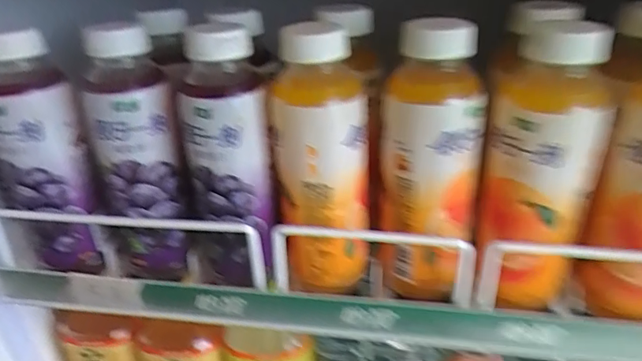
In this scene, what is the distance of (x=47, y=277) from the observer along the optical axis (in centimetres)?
38.5

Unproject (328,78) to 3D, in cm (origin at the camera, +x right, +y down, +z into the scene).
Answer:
(0.5, -6.5, 31.3)

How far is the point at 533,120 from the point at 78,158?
0.32m

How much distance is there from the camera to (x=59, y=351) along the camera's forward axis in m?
0.50

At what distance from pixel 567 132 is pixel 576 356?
0.16 m

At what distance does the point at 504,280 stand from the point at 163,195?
252 mm

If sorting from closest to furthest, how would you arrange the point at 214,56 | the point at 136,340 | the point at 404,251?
the point at 214,56
the point at 404,251
the point at 136,340

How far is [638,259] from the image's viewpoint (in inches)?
11.74

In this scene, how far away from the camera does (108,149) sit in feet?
1.13

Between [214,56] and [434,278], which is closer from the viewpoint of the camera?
[214,56]

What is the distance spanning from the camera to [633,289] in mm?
315

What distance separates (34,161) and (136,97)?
93 mm

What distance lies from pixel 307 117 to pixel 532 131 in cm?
13.2

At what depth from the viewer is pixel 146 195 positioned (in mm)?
363

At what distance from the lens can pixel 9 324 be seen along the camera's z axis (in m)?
0.44

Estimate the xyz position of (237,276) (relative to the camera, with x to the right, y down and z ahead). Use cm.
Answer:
(-6.5, 7.4, 38.0)

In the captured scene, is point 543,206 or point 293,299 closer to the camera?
point 543,206

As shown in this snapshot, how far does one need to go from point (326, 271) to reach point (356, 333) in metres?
0.05

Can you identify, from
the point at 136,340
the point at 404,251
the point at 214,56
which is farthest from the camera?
the point at 136,340

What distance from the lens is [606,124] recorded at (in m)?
0.28

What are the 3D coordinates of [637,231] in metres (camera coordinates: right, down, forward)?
(0.195, 0.031, 0.302)

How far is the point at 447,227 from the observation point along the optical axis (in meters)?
0.33
